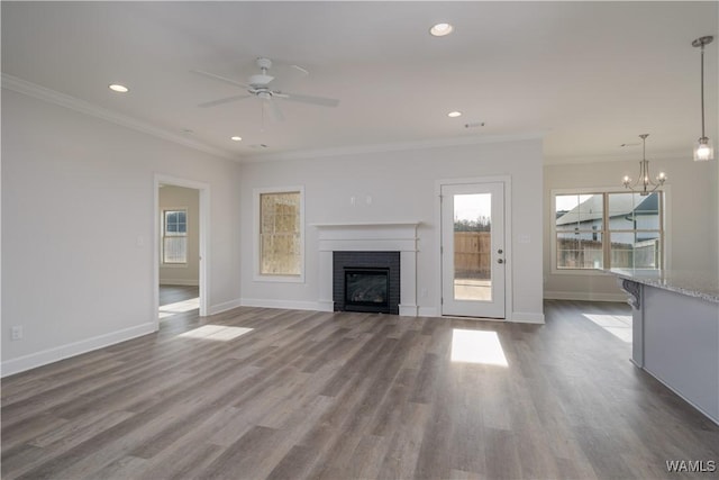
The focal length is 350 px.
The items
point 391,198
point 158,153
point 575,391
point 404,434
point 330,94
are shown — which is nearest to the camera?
point 404,434

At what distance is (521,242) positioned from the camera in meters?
5.26

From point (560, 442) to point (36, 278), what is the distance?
15.5 ft

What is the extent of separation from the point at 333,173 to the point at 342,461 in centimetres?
481

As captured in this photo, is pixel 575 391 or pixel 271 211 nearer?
pixel 575 391

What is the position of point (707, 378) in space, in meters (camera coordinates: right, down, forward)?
(2.44, 0.97, 2.47)

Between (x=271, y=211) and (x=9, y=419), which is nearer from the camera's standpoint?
(x=9, y=419)

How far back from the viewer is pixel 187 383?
3.05 m

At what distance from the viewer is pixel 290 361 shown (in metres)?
3.58

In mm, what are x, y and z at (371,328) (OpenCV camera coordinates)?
(164, 1230, 4875)

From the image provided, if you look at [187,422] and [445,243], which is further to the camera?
[445,243]

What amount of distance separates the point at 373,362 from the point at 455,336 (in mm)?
1415

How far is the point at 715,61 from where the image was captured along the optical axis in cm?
305

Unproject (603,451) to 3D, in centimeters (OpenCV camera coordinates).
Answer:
(143, 124, 206)

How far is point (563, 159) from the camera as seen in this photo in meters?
6.93

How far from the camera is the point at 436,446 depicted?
212cm

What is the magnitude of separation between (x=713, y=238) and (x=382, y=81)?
6805 millimetres

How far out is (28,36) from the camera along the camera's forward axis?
2650 millimetres

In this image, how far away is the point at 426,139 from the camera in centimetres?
551

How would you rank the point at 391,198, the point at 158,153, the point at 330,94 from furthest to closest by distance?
the point at 391,198, the point at 158,153, the point at 330,94

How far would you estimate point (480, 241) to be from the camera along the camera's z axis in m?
5.47

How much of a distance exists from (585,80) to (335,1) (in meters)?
2.62

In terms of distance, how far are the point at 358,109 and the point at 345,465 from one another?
3582 millimetres
